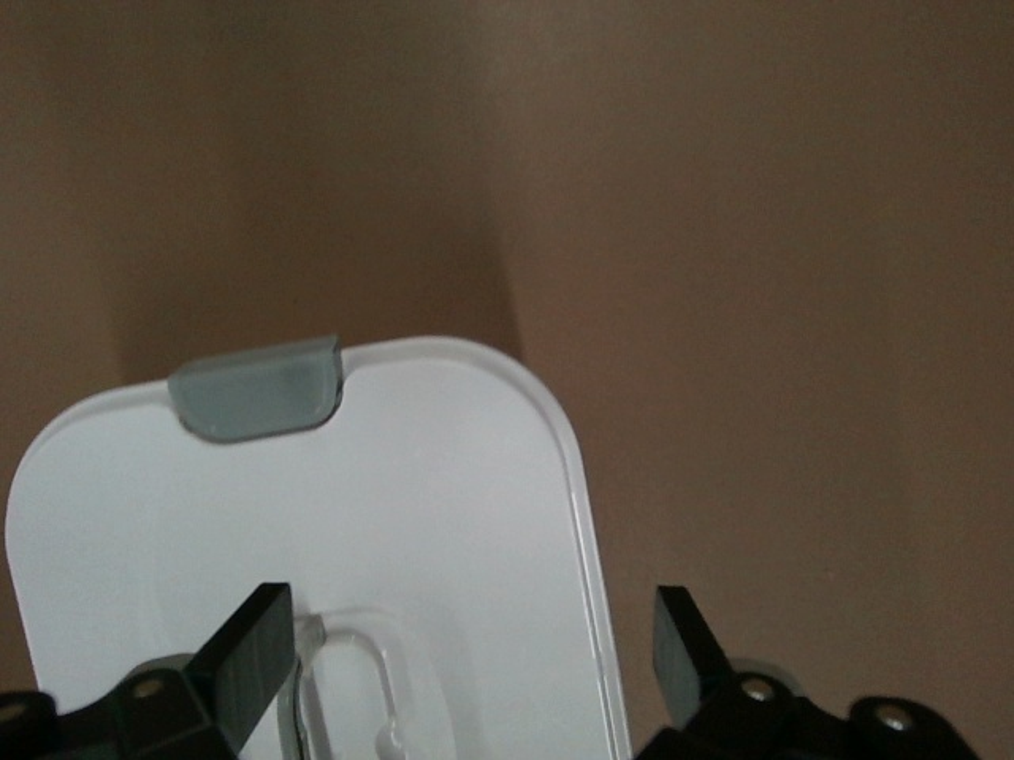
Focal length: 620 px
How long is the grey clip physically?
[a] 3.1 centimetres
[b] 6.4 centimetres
b
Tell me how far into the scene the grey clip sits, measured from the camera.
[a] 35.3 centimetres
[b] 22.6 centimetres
b
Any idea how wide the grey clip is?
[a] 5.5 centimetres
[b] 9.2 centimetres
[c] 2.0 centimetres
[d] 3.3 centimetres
d
